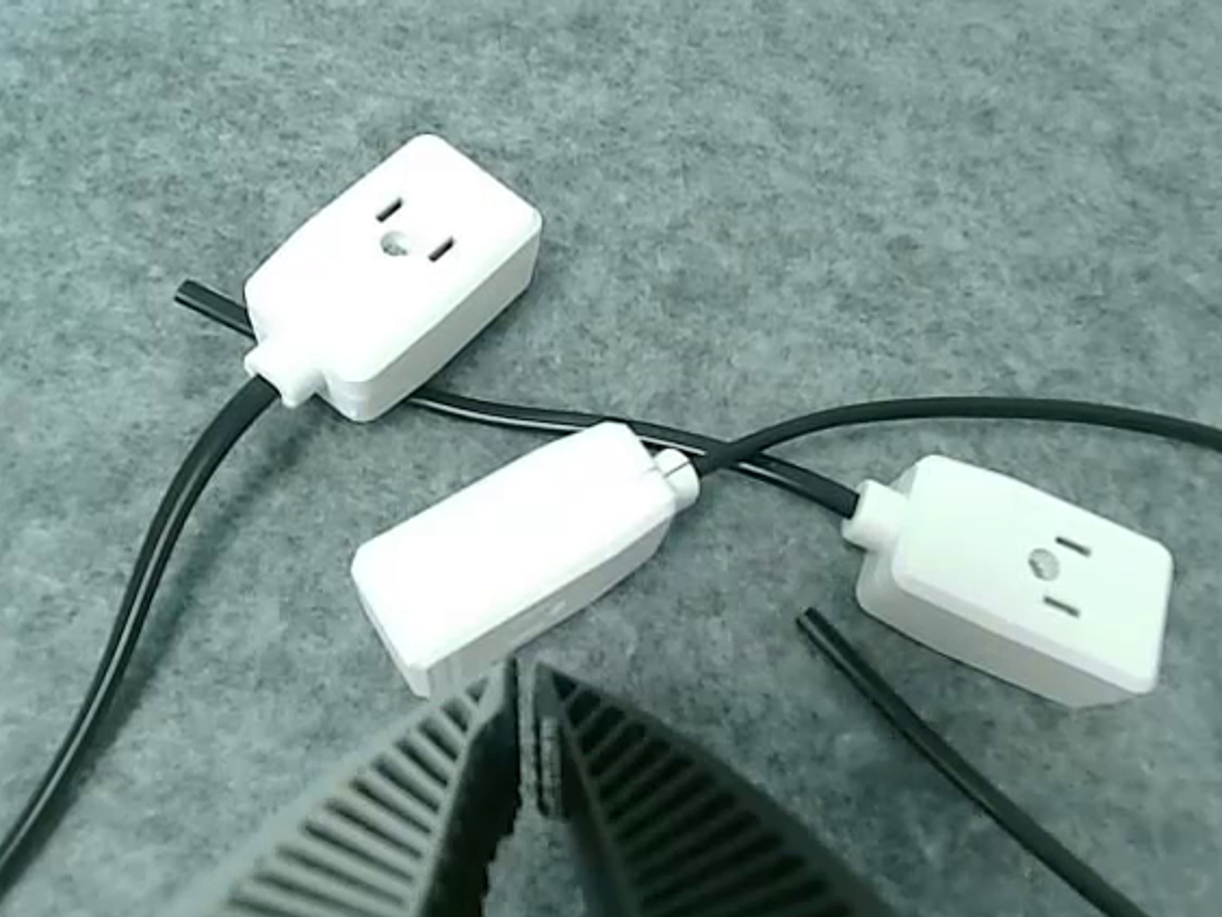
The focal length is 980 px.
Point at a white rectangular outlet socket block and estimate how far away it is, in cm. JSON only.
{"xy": [995, 573], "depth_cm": 14.4}
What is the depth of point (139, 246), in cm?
14.9
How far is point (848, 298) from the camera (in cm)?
17.4
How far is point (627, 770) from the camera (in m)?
0.106
